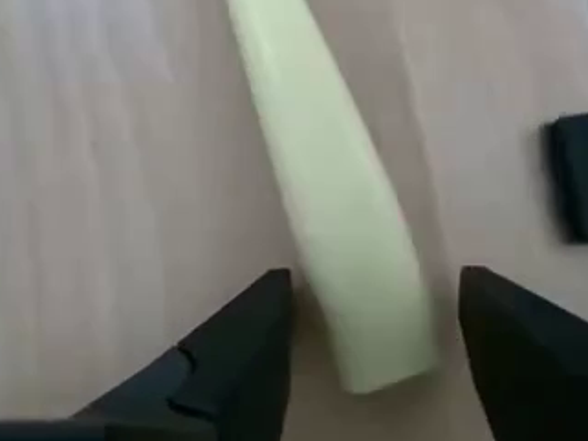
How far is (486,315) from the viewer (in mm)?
92

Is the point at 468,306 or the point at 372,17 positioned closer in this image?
the point at 468,306

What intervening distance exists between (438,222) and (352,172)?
20 millimetres

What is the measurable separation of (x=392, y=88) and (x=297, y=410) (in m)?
0.065

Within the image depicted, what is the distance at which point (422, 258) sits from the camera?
114mm

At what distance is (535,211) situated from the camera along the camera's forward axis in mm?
116

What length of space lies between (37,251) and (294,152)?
0.052 metres

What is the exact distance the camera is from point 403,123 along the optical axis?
0.385 ft

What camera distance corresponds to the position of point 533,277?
115 millimetres

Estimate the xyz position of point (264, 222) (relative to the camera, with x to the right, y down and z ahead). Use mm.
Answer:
(-5, 0, 113)

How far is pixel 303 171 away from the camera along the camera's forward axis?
4.33 inches

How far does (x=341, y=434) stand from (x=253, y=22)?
0.259ft

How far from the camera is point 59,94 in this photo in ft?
0.384

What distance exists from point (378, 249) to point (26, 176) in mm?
69

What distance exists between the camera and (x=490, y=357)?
9.1 cm

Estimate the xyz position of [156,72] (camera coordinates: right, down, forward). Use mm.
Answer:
(-27, -29, 117)

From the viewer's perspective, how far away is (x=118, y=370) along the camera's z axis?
11.1 centimetres

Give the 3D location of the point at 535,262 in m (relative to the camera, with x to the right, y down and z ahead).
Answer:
(0.047, 0.008, 0.115)
